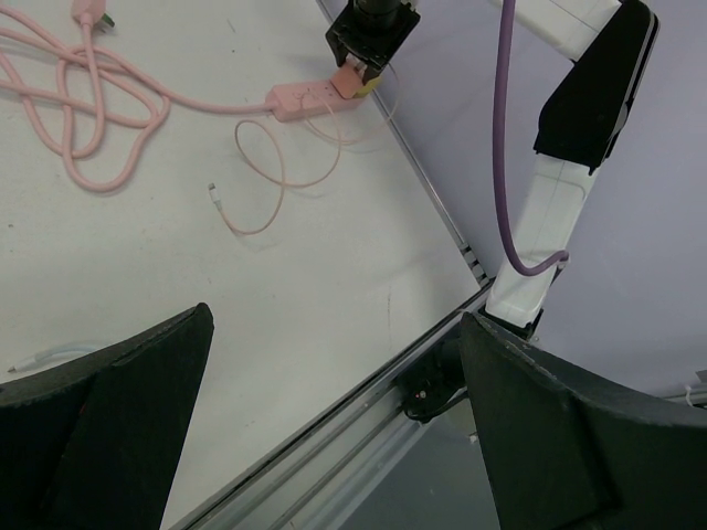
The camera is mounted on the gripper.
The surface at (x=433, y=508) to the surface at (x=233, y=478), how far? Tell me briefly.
Measured point to point, the surface at (x=433, y=508) and the surface at (x=233, y=478) are 25.7 cm apart.
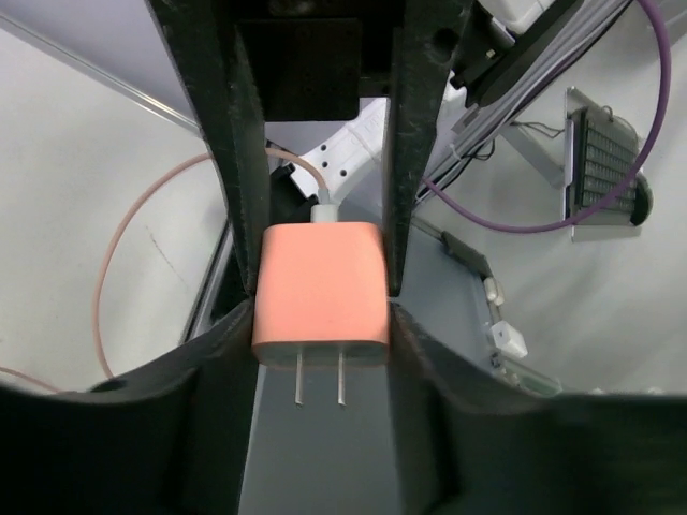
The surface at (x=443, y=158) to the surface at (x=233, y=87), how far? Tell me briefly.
Measured point to point, the surface at (x=443, y=158) and the surface at (x=233, y=87) are 67.7 cm apart.
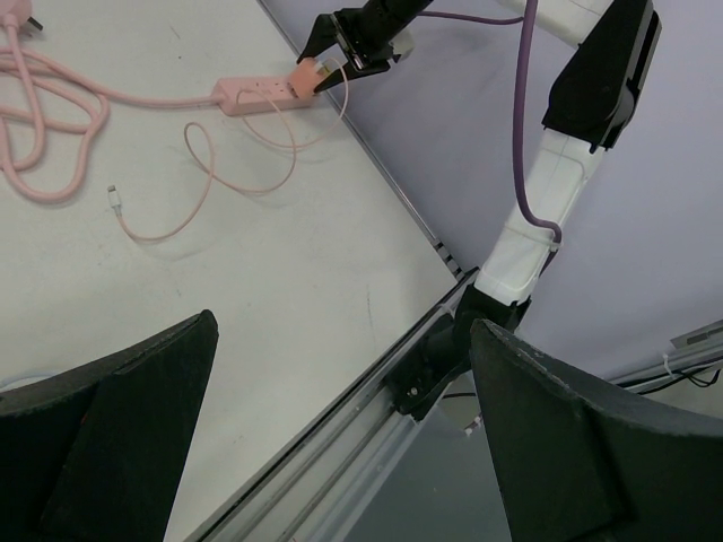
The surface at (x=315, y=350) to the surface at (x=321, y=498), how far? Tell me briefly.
Measured point to point, the surface at (x=315, y=350) and the surface at (x=321, y=498) are 15.2 cm apart.
